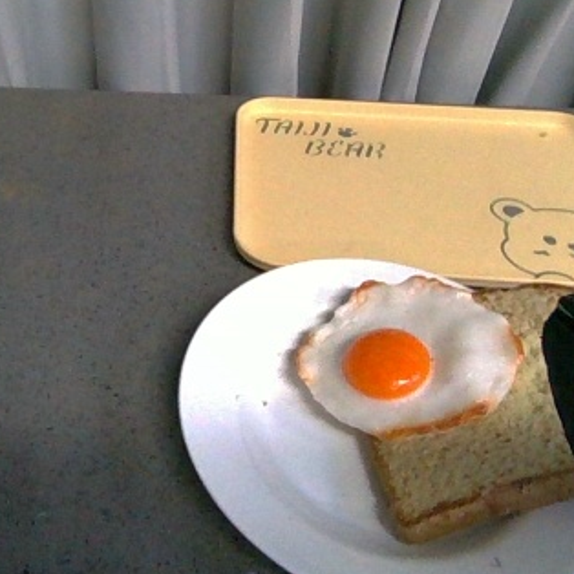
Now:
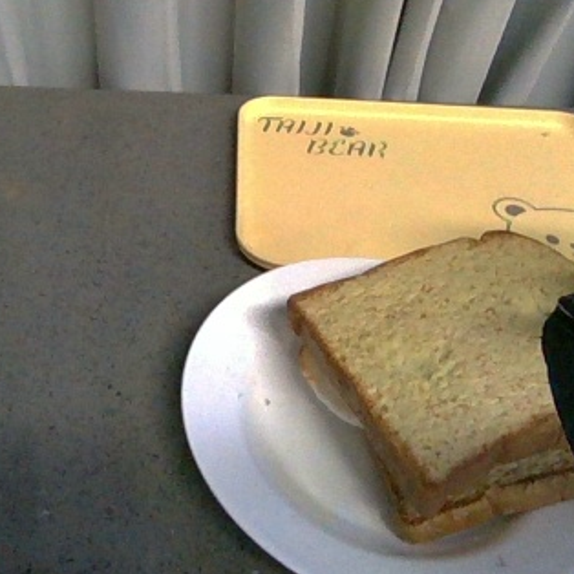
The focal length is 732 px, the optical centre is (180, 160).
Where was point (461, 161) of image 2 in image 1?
[459, 162]
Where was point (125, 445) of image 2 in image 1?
[122, 446]
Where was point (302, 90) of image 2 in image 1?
[300, 91]
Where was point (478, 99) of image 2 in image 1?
[476, 99]
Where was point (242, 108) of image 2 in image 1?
[240, 109]
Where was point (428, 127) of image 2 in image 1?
[426, 127]
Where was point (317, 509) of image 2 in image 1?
[314, 510]
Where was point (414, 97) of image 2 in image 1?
[411, 98]
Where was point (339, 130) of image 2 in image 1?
[336, 131]
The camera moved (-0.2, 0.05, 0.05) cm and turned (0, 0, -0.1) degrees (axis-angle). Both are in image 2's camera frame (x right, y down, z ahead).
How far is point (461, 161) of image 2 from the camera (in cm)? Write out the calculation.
Same point in image 1: (459, 162)
Lens distortion: small
With the camera's turn undone = (459, 162) rotated by (0, 0, 0.1) degrees = (459, 162)
Parallax in x = 459 − 461 = -2 px, too small to triangulate
Depth by eye ≈ 59.2 cm
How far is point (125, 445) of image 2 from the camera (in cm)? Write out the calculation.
Same point in image 1: (122, 446)
Lens distortion: small
With the camera's turn undone = (122, 446) rotated by (0, 0, 0.1) degrees = (122, 446)
Parallax in x = 122 − 125 = -3 px, too small to triangulate
Depth by eye ≈ 36.1 cm
